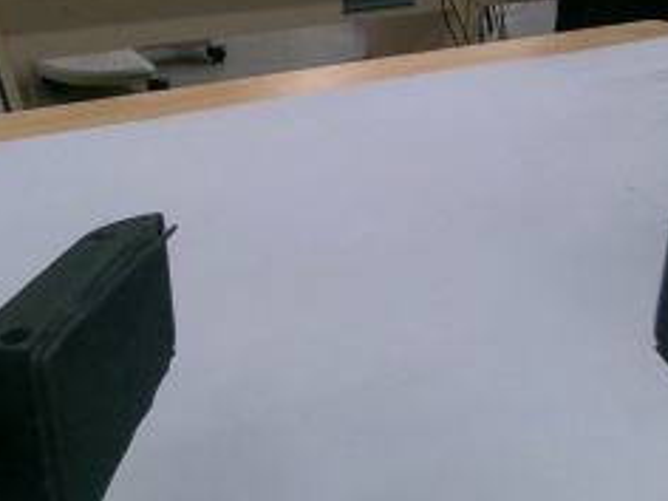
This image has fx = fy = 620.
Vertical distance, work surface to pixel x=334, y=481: 0mm
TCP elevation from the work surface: 108mm
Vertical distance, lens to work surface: 174mm
